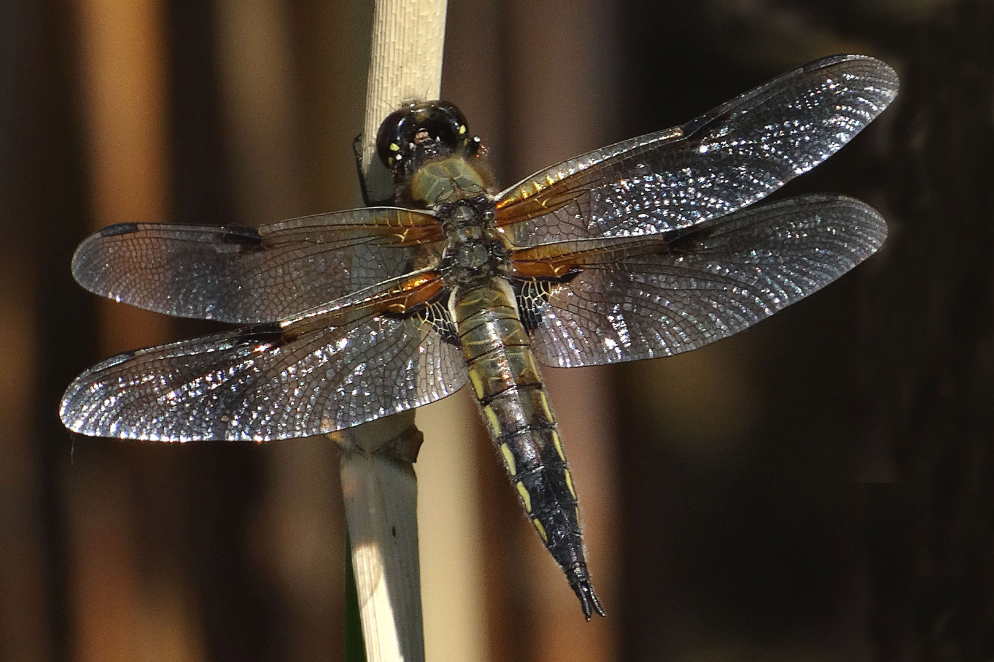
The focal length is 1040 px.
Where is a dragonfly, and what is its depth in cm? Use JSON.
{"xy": [489, 281], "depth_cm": 9.1}
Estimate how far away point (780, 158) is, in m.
0.092
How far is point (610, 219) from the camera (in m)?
0.095
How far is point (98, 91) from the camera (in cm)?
11.8
